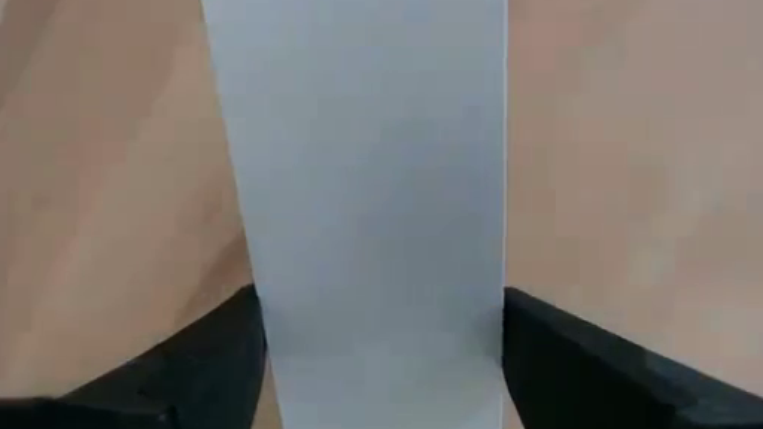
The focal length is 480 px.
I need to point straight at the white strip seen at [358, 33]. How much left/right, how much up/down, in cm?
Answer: left by 0.4, up by 5.7
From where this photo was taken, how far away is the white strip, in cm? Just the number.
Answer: 7.5
